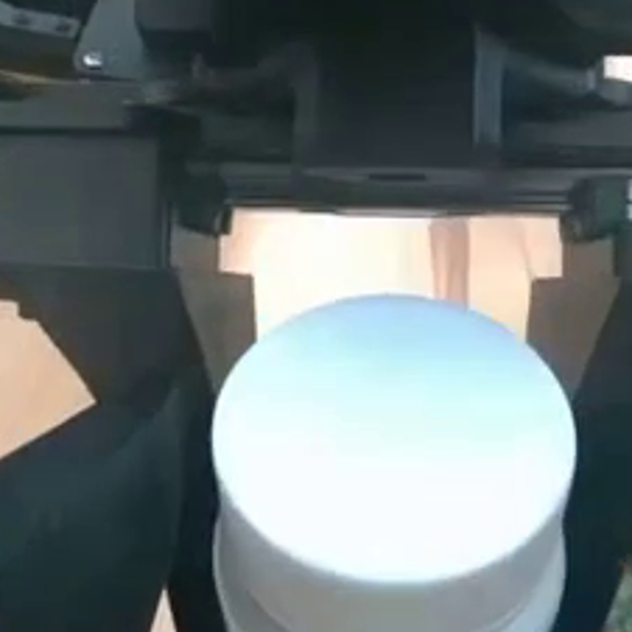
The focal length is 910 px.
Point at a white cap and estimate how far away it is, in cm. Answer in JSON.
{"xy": [395, 440], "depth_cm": 8.3}
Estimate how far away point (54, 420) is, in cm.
32.8
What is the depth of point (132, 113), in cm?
10.8
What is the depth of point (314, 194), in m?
0.124
